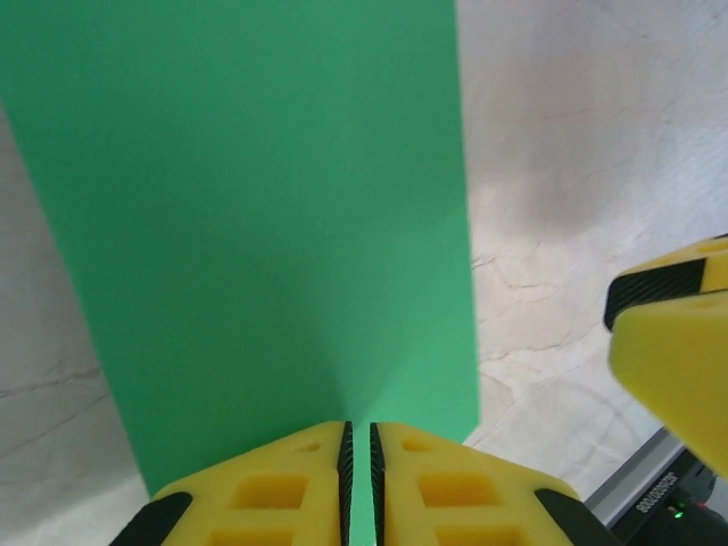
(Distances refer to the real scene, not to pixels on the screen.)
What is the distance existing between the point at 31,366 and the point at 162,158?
4.3cm

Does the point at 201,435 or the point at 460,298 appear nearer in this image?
the point at 201,435

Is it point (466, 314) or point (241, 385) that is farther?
point (466, 314)

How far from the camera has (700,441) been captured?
75 mm

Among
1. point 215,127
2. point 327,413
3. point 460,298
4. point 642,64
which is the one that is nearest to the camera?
point 215,127

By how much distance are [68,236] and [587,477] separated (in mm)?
258

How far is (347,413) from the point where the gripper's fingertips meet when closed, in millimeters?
15

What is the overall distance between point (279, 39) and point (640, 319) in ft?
0.280

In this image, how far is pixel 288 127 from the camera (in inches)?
3.38

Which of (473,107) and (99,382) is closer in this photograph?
(99,382)

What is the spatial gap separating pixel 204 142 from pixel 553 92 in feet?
0.362

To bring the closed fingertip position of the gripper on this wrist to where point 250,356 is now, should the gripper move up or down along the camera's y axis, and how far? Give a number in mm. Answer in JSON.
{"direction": "up", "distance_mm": 19}

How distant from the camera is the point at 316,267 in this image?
9.5cm

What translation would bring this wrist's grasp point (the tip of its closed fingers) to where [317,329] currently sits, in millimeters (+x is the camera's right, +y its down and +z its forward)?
(-9, -23, 5)

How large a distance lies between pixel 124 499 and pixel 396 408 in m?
0.067

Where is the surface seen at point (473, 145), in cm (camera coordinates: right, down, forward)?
(3.2, -3.6, 12.3)

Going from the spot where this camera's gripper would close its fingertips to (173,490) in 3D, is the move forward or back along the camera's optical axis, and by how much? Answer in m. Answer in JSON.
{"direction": "back", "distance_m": 0.030}

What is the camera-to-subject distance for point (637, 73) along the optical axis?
15.9cm

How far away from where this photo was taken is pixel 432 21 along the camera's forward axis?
104 mm

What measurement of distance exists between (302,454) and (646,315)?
0.068m

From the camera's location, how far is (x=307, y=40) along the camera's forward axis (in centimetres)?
8.5

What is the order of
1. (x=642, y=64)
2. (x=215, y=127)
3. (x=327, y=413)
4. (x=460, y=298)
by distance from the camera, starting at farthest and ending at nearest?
(x=642, y=64)
(x=460, y=298)
(x=327, y=413)
(x=215, y=127)

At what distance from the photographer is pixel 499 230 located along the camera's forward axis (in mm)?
139

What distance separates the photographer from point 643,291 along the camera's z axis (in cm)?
11.5

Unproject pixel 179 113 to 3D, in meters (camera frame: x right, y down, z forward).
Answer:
(-0.030, -0.027, 0.074)

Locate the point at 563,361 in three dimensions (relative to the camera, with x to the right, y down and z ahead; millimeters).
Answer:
(86, 36, 185)

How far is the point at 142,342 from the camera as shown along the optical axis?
0.078m
